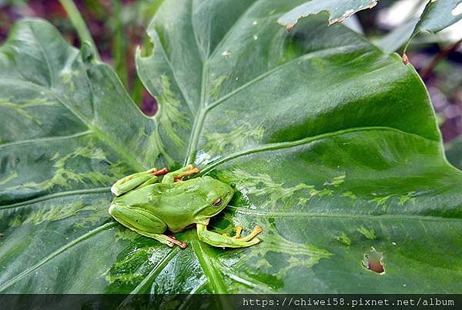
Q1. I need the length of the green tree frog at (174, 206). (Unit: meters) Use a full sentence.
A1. A ruler laid along the green tree frog at (174, 206) would read about 0.062 metres.

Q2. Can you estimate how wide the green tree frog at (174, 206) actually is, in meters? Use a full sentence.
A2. Edge to edge, the green tree frog at (174, 206) spans 0.031 metres.

